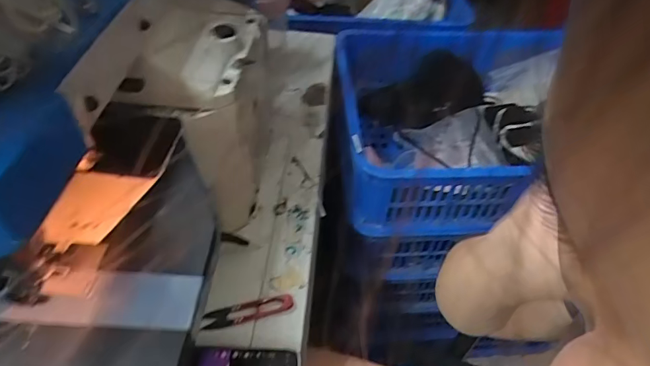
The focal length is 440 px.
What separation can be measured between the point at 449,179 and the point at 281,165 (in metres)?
0.24

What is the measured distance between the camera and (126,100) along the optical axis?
435 millimetres

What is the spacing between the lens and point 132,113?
16.72 inches

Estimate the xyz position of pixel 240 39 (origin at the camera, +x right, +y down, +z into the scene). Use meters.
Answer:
(-0.093, -0.158, 0.490)

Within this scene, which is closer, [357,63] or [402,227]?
[402,227]

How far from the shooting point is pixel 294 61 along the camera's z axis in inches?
33.24

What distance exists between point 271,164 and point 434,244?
1.088 ft

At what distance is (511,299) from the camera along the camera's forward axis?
1.113 feet

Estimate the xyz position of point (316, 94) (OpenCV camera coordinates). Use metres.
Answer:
(-0.015, -0.148, 0.747)

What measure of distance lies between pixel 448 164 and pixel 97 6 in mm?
611

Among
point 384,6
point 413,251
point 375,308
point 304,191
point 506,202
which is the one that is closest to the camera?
point 304,191

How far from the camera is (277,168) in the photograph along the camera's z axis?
636 millimetres

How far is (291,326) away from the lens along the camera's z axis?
47.9 centimetres

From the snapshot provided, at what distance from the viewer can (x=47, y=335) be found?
0.29 meters

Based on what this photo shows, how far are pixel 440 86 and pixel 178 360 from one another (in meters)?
0.66

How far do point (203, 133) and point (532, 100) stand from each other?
0.63 metres

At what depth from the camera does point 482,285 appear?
1.169 ft

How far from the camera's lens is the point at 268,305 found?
1.632 ft

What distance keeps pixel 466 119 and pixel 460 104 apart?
0.113ft

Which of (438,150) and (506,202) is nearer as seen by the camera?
(506,202)

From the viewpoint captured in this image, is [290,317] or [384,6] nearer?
[290,317]

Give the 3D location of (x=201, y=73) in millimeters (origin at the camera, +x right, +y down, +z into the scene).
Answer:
(-122, -109, 439)

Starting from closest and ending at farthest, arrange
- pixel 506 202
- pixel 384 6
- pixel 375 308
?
1. pixel 506 202
2. pixel 375 308
3. pixel 384 6
